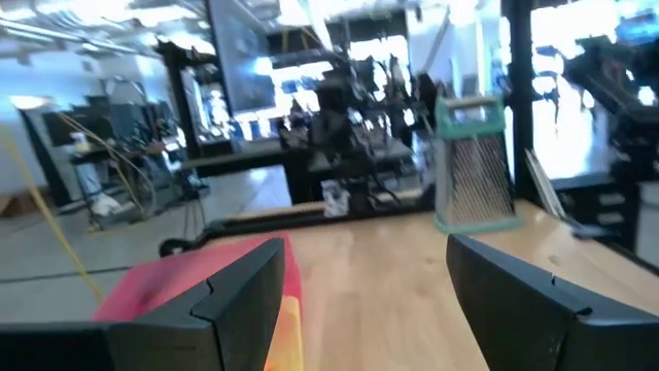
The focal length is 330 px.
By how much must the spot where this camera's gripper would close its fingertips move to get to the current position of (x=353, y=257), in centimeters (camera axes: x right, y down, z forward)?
(2.8, 10.3, 48.7)

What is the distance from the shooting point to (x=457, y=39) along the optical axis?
4.162 metres

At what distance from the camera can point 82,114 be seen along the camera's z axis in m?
4.250

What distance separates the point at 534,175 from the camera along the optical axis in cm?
67.5

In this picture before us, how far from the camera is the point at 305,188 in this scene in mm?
1130

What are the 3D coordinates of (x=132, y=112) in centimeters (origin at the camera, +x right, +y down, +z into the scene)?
(-272.7, -103.6, 451.1)

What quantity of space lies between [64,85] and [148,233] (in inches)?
104.16

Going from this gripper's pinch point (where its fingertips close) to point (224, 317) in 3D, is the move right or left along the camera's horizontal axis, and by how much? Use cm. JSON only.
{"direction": "left", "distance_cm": 3.0}

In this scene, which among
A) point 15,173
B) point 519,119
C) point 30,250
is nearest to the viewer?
point 519,119

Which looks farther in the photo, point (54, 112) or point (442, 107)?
point (54, 112)

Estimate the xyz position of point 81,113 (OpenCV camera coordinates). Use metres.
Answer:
(-3.221, -0.963, 4.243)

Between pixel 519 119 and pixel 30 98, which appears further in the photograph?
pixel 30 98

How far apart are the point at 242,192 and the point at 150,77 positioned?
2.322m

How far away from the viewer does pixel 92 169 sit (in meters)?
4.462

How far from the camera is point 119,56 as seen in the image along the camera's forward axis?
472.1 centimetres

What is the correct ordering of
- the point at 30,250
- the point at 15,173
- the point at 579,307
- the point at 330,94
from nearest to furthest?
1. the point at 579,307
2. the point at 330,94
3. the point at 30,250
4. the point at 15,173

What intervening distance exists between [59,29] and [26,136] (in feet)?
4.826

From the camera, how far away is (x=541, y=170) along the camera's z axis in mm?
672

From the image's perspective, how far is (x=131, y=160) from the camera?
4.432m

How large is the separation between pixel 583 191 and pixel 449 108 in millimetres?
379

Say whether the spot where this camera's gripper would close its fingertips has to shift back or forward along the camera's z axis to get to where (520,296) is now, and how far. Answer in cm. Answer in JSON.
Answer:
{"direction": "back", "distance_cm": 3.9}

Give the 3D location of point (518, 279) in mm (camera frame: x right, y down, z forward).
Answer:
(40, 20, 72)

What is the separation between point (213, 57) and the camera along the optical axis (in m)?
1.059

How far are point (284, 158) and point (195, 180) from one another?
1.110 ft

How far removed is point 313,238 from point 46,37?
5599mm

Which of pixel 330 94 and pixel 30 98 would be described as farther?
pixel 30 98

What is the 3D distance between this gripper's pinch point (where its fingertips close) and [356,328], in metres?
0.338
